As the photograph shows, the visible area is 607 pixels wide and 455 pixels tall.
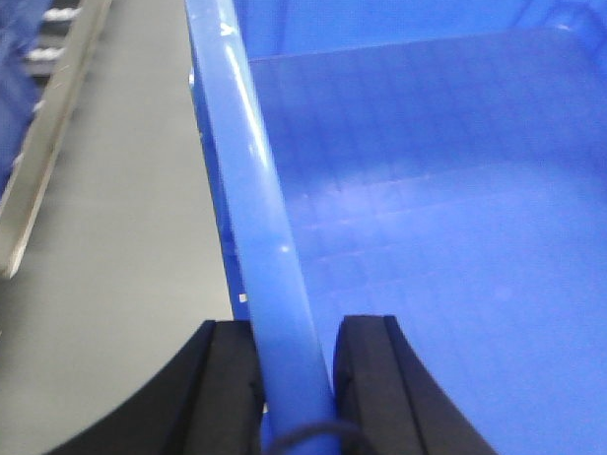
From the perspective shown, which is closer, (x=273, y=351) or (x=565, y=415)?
(x=273, y=351)

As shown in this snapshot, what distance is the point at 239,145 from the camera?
0.118 m

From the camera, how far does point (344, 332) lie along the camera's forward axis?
0.104 meters

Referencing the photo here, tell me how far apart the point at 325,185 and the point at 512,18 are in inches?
9.18

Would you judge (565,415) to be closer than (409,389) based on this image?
No

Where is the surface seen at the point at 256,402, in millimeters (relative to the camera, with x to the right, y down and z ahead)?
(-8, 31, 89)

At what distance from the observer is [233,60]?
12.8 centimetres

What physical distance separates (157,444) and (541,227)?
0.302 meters

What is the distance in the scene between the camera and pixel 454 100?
353 millimetres

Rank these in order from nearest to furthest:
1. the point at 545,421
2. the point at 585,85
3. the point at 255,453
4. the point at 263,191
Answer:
the point at 255,453, the point at 263,191, the point at 545,421, the point at 585,85

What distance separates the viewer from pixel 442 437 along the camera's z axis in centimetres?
7.4

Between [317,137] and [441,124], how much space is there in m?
0.087

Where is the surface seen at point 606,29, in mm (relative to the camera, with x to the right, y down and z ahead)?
(255, -168, 414)

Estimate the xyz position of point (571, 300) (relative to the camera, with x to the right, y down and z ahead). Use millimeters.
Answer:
(160, 44, 301)

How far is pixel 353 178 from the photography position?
0.303m

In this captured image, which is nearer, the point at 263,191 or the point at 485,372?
the point at 263,191

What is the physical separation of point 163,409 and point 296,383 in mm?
30

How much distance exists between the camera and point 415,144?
33.5 centimetres

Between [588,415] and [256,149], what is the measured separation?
26.9 centimetres

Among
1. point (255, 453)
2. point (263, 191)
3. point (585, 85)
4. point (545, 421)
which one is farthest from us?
point (585, 85)

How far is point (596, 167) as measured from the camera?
0.370 m

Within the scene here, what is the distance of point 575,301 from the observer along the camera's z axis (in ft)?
0.997

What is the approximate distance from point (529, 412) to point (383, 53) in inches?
9.52
